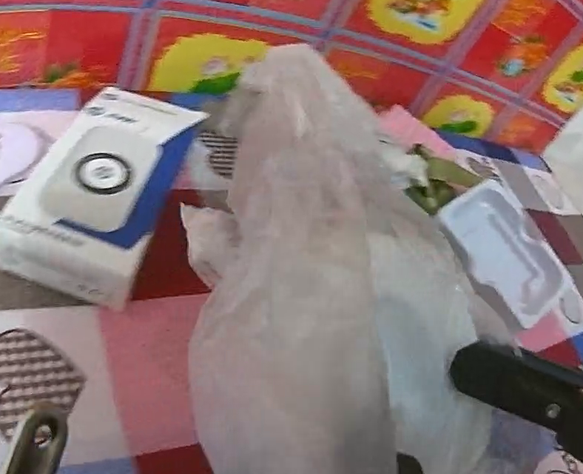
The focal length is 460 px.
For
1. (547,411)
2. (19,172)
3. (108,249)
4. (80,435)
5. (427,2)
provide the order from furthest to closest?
(427,2) → (19,172) → (108,249) → (80,435) → (547,411)

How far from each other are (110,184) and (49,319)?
7.6 cm

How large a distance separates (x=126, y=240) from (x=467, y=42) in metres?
0.382

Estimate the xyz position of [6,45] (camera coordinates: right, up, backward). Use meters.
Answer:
(-0.205, 0.145, -0.260)

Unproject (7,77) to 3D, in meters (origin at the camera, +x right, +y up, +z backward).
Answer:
(-0.214, 0.128, -0.281)

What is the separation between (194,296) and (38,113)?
0.180 meters

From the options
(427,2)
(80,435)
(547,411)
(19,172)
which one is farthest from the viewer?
(427,2)

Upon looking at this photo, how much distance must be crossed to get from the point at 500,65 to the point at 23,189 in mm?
472

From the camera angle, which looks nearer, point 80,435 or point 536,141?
point 80,435

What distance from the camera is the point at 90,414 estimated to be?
17.9 cm

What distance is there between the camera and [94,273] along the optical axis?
0.195 m

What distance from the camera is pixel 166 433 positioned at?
187 mm

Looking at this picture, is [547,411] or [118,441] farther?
[118,441]

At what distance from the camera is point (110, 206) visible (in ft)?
0.711

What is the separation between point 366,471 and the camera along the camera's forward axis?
0.250 feet

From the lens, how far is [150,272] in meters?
0.239

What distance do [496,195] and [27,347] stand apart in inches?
13.65

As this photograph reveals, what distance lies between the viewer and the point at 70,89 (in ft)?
0.999

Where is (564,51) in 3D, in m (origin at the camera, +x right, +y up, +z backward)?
(0.325, 0.239, -0.449)

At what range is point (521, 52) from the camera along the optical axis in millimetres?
437

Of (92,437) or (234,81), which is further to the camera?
(234,81)

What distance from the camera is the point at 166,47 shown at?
1.060ft
